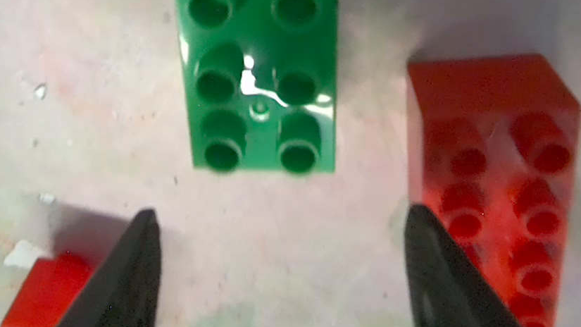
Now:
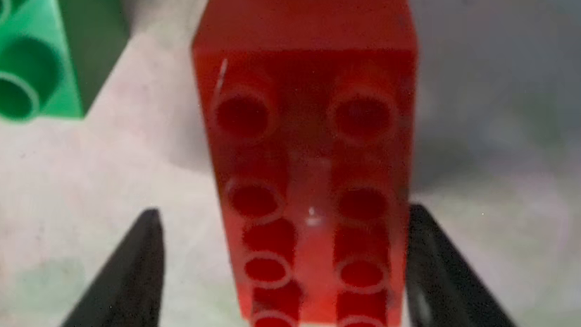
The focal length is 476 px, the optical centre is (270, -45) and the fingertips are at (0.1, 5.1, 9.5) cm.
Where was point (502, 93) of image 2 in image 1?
out of view
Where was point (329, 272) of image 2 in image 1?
[514, 280]
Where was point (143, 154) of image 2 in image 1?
[325, 204]
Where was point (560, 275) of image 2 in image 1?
out of view
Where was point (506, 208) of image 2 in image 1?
out of view
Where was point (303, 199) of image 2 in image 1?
[496, 223]
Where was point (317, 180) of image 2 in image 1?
[506, 208]
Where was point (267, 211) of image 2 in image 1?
[475, 233]
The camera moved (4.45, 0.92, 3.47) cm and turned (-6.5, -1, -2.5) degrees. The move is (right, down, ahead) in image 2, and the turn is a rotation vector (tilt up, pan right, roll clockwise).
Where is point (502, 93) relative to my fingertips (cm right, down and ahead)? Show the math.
In image 1: out of view, so can't triangulate
Depth ≈ 9.0 cm
Right of the camera ≈ 4.4 cm
Down from the camera ≈ 2.4 cm
Offset = (right, down, depth) − fingertips = (4.4, 2.4, 9.0) − (0.1, 5.1, 9.5) = (4.3, -2.7, -0.5) cm
Is that point where the fingertips would close? no
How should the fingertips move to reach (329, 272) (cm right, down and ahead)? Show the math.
In image 1: (514, 280)
Lens distortion: small
Without the rotation = (514, 280) rotated by (6.5, 1, 2.5) degrees = (495, 218)
Disparity in x = 495 − 329 = 166 px
Pixels from centre = 495 − 270 = 225 px
Depth = (focal length × move right − pixels from centre × move ahead) ÷ disparity = (476 × 4.45 − 225 × 3.47) ÷ 166 = (2118.2 − 780.75) ÷ 166 = 1337.45 ÷ 166 = 8.1 cm
Right of the camera ≈ 1.0 cm
Down from the camera ≈ 5.0 cm
Offset = (right, down, depth) − fingertips = (1.0, 5.0, 8.1) − (0.1, 5.1, 9.5) = (0.9, -0.1, -1.4) cm
Is that point where the fingertips would close? yes
